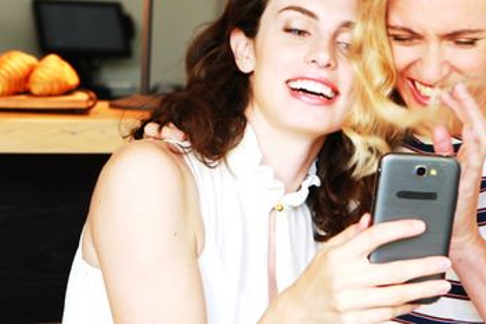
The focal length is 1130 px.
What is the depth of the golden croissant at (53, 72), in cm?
265.8
